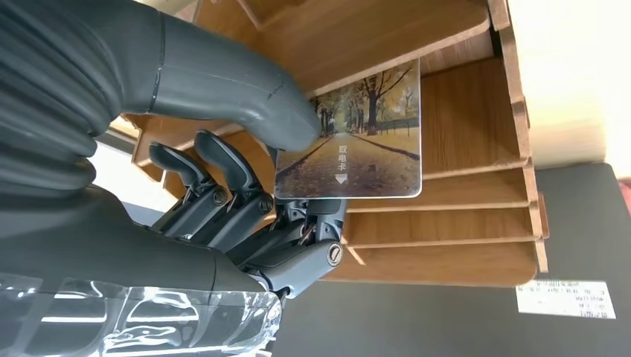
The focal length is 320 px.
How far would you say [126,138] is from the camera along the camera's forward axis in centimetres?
36.2

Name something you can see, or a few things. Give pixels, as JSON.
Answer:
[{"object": "room key card", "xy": [358, 141]}]

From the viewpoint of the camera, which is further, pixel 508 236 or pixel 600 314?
pixel 600 314

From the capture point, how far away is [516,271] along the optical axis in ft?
0.619

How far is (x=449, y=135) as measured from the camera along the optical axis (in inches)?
6.29

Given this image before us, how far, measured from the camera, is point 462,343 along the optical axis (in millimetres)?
298

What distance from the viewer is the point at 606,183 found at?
317mm

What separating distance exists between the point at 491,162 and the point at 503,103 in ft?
0.102

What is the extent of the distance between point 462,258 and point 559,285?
0.519 ft

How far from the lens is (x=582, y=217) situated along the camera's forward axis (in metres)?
0.310

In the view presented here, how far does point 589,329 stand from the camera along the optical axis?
265mm

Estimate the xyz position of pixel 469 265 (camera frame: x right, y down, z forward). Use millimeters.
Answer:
(99, 53, 203)

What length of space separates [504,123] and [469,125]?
0.015 metres

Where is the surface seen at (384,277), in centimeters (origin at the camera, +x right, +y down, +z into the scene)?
(5.0, 6.8, 22.8)

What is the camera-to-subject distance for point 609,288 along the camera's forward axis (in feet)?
0.895

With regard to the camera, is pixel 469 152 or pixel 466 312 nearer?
pixel 469 152

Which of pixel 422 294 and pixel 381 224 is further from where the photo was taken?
pixel 422 294

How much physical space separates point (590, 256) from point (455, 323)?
0.137 meters
